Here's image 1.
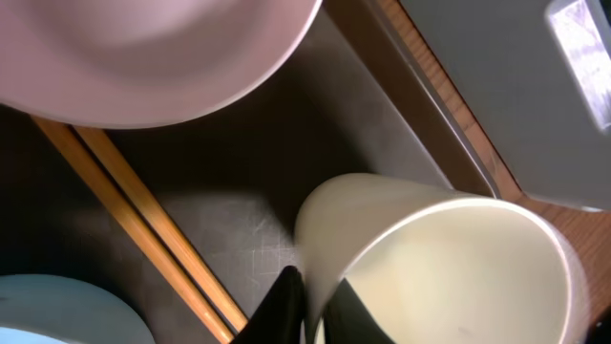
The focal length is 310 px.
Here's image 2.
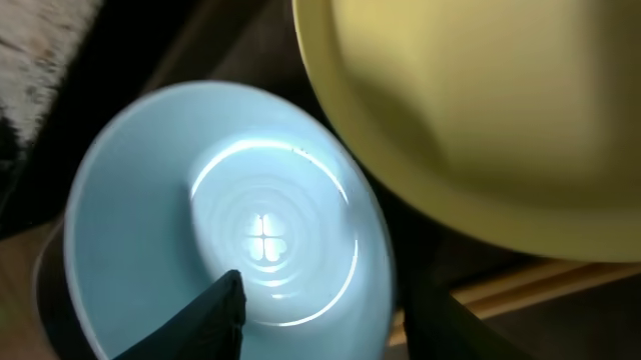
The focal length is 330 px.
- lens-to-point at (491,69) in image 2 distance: 12.0 centimeters
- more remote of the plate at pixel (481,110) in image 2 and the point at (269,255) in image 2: The point at (269,255) in image 2
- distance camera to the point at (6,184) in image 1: 12.0 centimeters
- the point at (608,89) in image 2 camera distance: 11.1 centimeters
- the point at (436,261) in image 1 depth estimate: 12.1 centimeters
